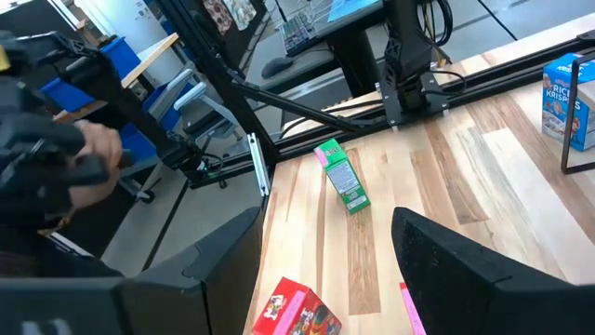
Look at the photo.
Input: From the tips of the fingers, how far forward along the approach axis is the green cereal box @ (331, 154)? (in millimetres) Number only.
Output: 394
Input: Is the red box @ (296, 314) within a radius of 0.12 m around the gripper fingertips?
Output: no
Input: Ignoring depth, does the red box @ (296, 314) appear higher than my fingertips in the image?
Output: no
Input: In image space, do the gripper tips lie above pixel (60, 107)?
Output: no
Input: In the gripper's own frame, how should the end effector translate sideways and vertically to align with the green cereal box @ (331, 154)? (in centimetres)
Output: 4.2 right, 10.1 down
